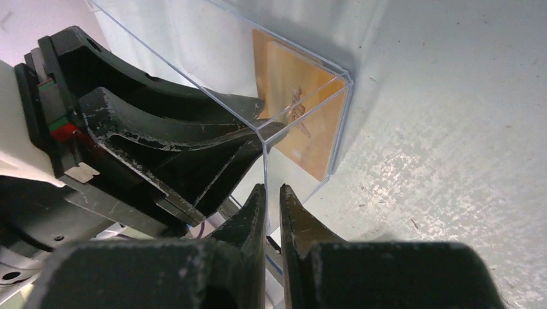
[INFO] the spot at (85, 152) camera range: 99 millimetres
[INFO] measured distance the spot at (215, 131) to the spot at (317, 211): 135 millimetres
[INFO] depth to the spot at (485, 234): 129 millimetres
